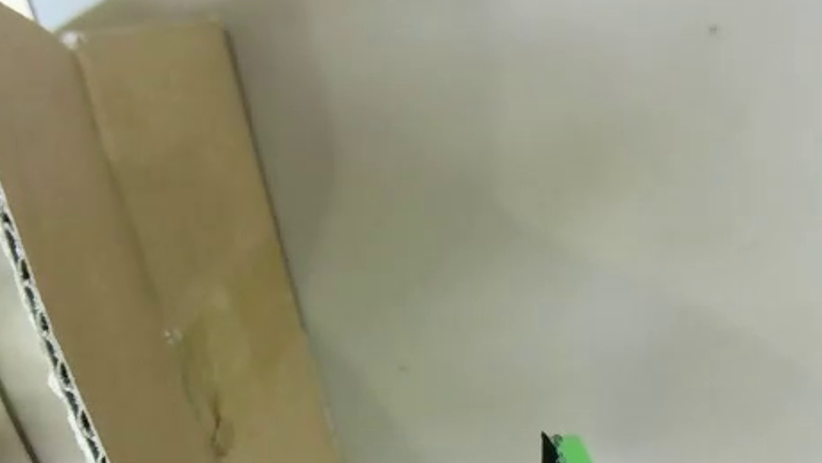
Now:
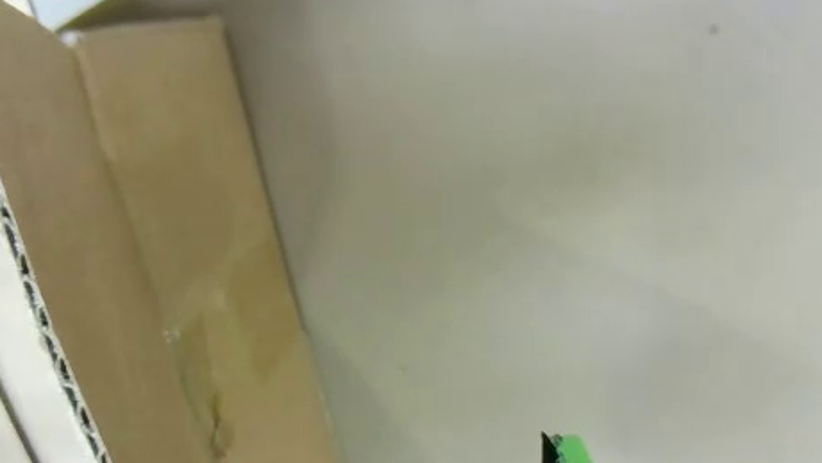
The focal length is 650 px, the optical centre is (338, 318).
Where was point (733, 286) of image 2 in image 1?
[732, 287]
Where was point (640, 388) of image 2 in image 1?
[639, 389]
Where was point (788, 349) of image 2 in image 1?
[787, 350]
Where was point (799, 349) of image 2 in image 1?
[798, 350]
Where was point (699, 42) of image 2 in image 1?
[698, 43]
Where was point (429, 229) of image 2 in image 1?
[429, 230]
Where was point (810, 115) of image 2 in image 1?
[809, 116]
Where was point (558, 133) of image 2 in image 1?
[557, 134]
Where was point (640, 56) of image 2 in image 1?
[639, 57]
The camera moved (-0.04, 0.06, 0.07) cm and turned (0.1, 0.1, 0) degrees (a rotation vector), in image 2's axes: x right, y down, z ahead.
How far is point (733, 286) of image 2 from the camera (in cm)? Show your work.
Same point in image 1: (732, 287)
Lens distortion: too large to triangulate
Depth by eye ~ 22.8 cm
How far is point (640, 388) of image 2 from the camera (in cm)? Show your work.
Same point in image 1: (639, 389)
Lens distortion: too large to triangulate
Depth by eye ~ 25.9 cm
